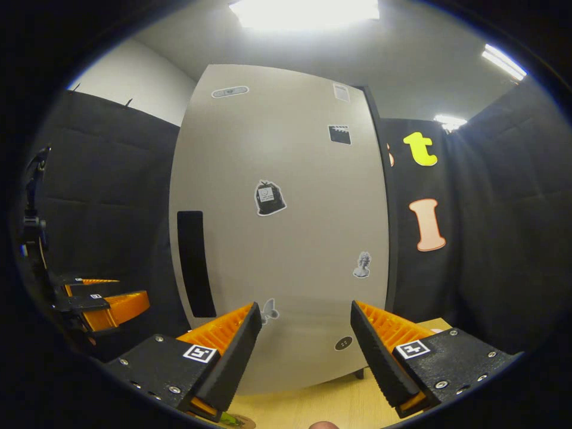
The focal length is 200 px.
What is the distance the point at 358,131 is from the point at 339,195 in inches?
6.12

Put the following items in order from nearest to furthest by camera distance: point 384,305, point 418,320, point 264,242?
point 264,242, point 384,305, point 418,320

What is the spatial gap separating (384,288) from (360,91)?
0.49 metres

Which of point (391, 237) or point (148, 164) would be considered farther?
point (148, 164)

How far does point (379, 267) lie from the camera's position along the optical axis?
295 millimetres

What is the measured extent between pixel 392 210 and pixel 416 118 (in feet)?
4.32

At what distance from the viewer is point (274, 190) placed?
239 mm

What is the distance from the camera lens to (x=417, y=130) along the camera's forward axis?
888 mm

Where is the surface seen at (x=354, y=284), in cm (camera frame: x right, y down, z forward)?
(11.0, 12.9, 27.4)

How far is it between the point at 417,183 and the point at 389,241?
739 millimetres

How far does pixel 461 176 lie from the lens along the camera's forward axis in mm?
675

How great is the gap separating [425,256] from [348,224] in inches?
28.31

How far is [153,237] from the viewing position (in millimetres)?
713

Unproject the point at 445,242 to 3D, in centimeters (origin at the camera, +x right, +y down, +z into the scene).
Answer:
(77.7, 15.4, 67.3)

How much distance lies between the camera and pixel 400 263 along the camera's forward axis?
2.347 feet

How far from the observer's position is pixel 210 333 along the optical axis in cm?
8.8

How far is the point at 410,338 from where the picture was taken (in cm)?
6.6

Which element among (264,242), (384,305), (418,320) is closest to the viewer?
(264,242)

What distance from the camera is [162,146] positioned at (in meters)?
0.77

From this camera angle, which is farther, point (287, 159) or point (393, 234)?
point (393, 234)

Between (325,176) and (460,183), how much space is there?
978mm

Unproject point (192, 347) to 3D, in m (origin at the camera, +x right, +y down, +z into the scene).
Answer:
(-0.049, 0.074, 0.063)
